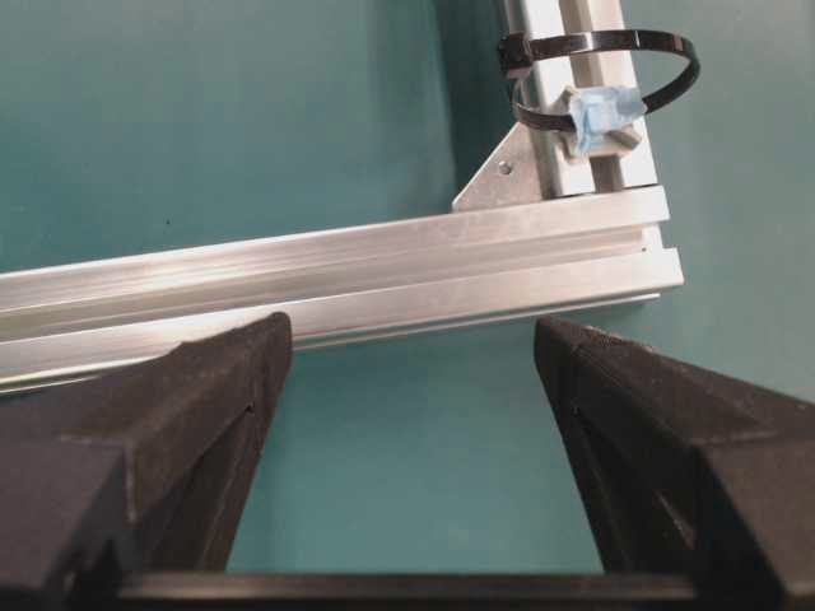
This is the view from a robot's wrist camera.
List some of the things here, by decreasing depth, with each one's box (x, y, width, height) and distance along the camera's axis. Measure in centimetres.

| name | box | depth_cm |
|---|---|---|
| blue tape piece | [568, 87, 79, 70] | 22.4 |
| silver aluminum extrusion bar | [0, 187, 683, 205] | 21.7 |

